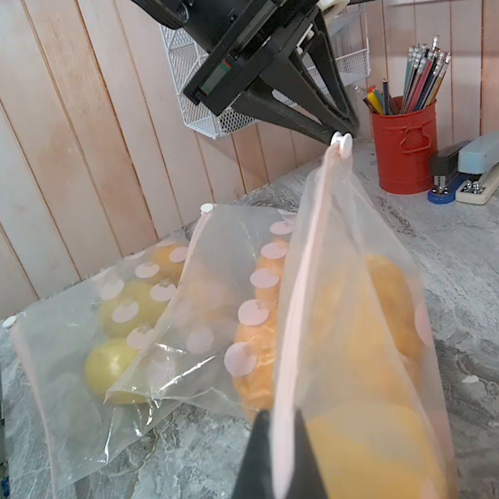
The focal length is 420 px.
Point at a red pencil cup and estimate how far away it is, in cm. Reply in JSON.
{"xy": [406, 135], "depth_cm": 59.6}
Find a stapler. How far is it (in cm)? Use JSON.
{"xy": [489, 156], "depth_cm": 56.2}
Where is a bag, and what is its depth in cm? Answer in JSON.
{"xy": [82, 333], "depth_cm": 42.0}
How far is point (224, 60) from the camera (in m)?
0.238
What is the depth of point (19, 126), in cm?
60.3
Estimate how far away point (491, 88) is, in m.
0.655
